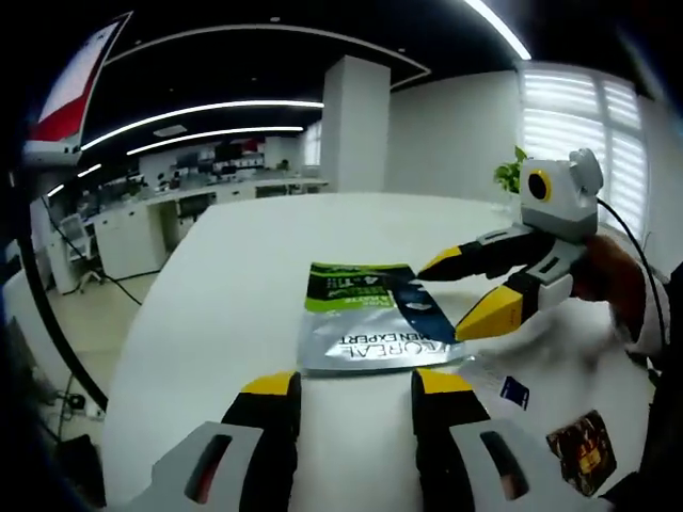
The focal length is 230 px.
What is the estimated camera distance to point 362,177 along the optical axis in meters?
2.73

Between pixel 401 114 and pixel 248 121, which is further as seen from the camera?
pixel 248 121

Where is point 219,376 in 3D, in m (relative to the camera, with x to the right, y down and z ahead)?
(-0.082, 0.065, 0.111)

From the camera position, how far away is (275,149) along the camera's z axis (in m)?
4.64

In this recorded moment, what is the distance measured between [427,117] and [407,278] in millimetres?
3561

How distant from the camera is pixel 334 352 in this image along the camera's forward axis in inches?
5.45

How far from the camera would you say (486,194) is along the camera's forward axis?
2322 millimetres

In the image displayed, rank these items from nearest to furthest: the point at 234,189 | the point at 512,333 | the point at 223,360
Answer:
the point at 223,360, the point at 512,333, the point at 234,189

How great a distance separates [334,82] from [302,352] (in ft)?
10.94

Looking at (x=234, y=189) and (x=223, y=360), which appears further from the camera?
(x=234, y=189)

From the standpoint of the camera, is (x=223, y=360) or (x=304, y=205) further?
(x=304, y=205)

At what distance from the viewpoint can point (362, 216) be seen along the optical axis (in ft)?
1.78

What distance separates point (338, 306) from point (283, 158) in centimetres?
560.0

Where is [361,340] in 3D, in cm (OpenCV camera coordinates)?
(0.6, 4.8, 14.9)

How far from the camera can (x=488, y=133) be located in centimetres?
202.5

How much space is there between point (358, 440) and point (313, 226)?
0.39 m

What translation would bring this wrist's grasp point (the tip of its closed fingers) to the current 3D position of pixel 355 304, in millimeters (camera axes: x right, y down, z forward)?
(6, -22, 65)

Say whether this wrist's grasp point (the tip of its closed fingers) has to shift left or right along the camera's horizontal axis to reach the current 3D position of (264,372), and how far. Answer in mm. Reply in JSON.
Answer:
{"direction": "left", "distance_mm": 51}

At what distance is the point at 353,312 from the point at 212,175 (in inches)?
203.20

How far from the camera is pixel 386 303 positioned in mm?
193

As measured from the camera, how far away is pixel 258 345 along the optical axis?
0.14m

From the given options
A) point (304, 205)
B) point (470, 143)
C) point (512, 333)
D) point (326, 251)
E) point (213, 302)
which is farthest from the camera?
point (470, 143)

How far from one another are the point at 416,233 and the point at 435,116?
3.26 metres

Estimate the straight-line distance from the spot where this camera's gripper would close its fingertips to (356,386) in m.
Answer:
0.02

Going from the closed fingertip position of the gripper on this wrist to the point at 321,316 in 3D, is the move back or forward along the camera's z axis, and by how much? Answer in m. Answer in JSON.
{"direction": "forward", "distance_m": 0.048}

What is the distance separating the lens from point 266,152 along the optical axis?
14.960 ft

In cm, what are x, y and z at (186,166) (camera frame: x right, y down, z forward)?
(-372.2, -232.1, 367.3)
